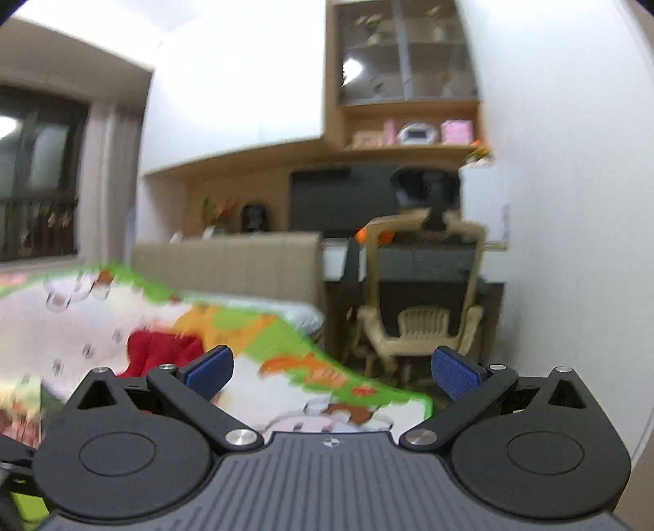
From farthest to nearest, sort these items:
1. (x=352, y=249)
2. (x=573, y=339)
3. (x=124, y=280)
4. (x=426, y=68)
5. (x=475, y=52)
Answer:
(x=426, y=68)
(x=475, y=52)
(x=352, y=249)
(x=124, y=280)
(x=573, y=339)

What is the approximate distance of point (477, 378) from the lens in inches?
3.57

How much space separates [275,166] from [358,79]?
84.5 cm

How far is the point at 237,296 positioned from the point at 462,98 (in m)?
1.773

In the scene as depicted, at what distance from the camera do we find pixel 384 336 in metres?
1.082

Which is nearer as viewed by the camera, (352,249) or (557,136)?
(557,136)

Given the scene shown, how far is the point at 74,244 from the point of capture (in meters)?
2.041

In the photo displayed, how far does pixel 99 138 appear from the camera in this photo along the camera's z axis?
2.110 meters

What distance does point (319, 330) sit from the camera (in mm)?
1302

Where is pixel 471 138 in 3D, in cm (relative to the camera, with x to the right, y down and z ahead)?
(85.5, -83.6, 157.7)

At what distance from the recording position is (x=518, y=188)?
1063 mm

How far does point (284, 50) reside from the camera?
4.930ft

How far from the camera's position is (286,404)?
20.06 inches

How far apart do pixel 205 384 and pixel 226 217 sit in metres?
1.933

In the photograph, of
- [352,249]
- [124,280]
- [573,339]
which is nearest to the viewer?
[573,339]

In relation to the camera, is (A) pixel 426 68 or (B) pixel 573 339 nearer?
(B) pixel 573 339

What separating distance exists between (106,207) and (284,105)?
6.609 ft

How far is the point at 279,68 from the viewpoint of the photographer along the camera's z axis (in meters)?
1.524

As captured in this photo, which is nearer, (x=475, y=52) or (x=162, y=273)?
(x=475, y=52)

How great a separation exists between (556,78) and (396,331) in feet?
3.314

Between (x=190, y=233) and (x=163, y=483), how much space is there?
2.587m

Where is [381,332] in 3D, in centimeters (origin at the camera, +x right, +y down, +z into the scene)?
(18.3, 20.1, 107.9)

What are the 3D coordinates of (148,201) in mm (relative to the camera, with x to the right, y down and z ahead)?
(-1409, -588, 2032)
